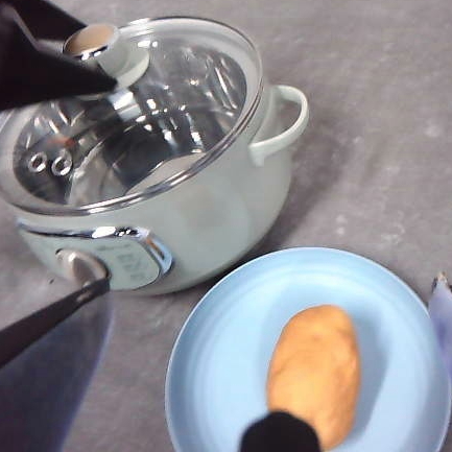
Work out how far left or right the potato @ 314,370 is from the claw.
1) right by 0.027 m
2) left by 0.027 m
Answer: 1)
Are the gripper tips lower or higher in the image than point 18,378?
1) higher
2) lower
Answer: 1)
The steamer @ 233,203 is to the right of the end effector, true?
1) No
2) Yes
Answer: 1)
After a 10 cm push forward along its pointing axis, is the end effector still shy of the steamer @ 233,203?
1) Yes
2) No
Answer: 1)
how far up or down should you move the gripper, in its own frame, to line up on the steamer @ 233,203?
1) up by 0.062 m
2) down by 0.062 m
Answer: 2)
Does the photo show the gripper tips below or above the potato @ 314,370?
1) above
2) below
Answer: 1)
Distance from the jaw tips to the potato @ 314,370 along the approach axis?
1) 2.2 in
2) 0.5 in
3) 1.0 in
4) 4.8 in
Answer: 4)
